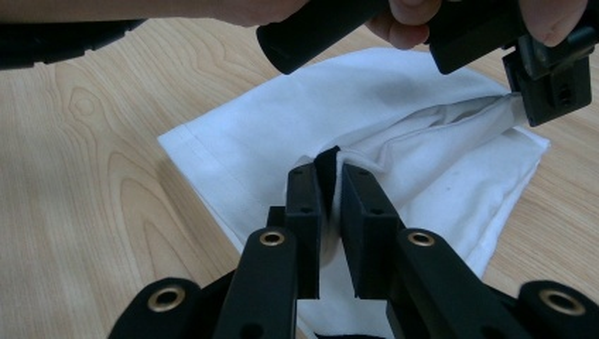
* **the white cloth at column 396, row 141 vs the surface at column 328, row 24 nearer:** The surface at column 328, row 24.
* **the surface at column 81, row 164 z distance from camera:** 0.202 m.
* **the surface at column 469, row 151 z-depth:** 0.181 m.
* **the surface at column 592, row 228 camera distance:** 0.163 m.
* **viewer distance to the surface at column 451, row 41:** 0.113 m.
